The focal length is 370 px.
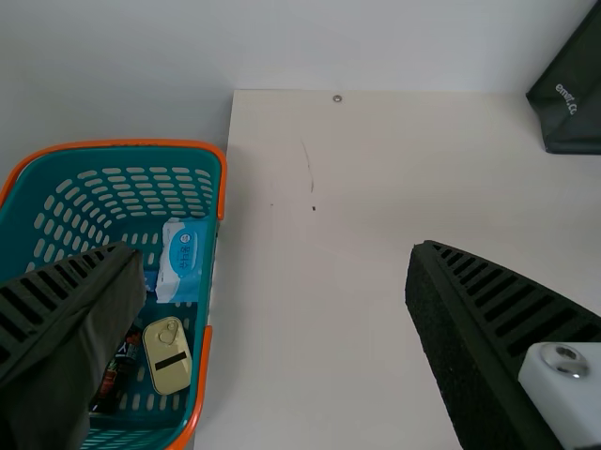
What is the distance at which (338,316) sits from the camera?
43.8 centimetres

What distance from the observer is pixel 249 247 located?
0.478 metres

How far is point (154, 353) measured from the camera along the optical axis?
500mm

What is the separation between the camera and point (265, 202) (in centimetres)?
50.9

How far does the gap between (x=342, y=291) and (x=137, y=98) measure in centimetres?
46.9

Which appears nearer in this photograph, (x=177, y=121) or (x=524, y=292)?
(x=524, y=292)

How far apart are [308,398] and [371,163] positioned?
327mm

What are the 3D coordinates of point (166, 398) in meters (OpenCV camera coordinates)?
(-0.189, 0.254, 0.512)

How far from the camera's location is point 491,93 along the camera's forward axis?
607 mm

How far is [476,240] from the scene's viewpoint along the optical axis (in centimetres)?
48.5

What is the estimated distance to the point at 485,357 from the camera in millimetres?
71

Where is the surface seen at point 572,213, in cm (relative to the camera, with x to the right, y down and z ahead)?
(37.8, -0.8, 50.5)

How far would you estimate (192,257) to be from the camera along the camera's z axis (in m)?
0.562

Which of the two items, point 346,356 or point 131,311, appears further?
point 346,356

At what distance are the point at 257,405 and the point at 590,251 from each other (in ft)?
1.525

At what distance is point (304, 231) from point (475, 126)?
32.7 centimetres

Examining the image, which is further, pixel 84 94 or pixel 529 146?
pixel 84 94
